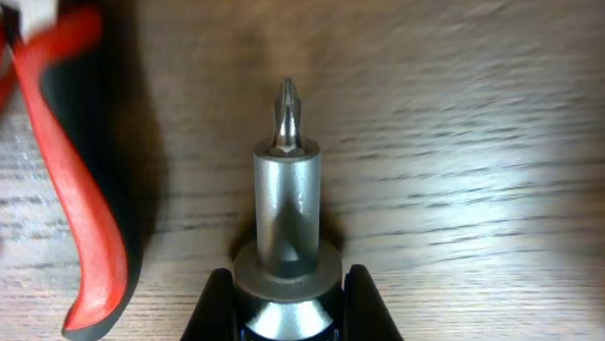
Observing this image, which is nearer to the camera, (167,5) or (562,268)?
(167,5)

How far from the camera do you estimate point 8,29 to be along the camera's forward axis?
56 millimetres

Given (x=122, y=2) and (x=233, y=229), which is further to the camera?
(x=233, y=229)

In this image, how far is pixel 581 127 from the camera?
84 mm

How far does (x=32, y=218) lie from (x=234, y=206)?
0.047 m

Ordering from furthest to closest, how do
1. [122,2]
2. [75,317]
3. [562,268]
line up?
1. [562,268]
2. [75,317]
3. [122,2]

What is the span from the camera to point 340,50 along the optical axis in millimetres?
71

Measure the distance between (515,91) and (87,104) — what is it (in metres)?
0.081

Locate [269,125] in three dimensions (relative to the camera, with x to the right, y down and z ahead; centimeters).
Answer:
(-0.7, -0.9, 7.9)

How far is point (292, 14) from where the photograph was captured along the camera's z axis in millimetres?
67

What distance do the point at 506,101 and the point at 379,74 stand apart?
28mm

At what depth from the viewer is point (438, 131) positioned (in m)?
0.082

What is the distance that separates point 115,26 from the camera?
66 millimetres

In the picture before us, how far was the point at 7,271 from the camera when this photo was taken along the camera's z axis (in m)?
0.099

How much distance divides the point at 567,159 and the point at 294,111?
0.065 m

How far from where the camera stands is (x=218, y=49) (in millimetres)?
70

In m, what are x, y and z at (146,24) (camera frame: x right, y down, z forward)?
(-0.027, -0.026, 0.066)

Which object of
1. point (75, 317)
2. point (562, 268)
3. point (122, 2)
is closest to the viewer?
point (122, 2)

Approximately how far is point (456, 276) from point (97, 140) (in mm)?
97

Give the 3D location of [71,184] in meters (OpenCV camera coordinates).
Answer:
(-0.042, 0.003, 0.070)

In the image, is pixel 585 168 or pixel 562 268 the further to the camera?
pixel 562 268

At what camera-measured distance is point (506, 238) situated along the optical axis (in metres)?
0.102

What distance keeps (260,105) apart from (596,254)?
10.2 cm
